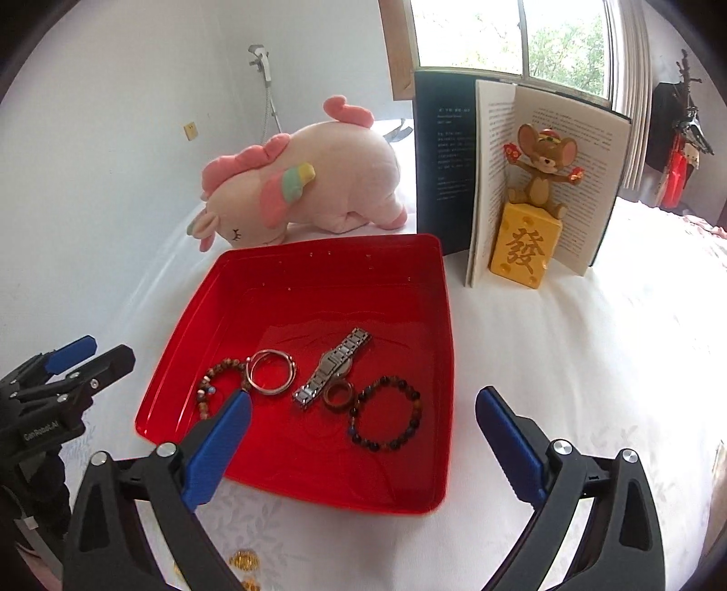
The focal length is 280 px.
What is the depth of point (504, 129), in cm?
19.9
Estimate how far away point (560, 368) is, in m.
0.21
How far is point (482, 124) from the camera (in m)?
0.16
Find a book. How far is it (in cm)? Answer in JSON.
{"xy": [505, 105], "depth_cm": 18.6}
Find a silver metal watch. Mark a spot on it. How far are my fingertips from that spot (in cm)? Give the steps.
Where the fingertips would meet: at (365, 386), depth: about 12.9 cm
Silver metal watch: at (334, 364), depth: about 24.4 cm
Forward = object depth - fingertip depth = 24.4 - 12.9 = 11.5 cm
Right of the fingertips: about -2.6 cm
Down from the fingertips: about 1.2 cm
Total distance = sqrt(forward^2 + right^2 + down^2) = sqrt(11.5^2 + (-2.6)^2 + 1.2^2) = 11.9 cm
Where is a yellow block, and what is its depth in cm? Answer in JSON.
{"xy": [528, 234], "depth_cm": 24.2}
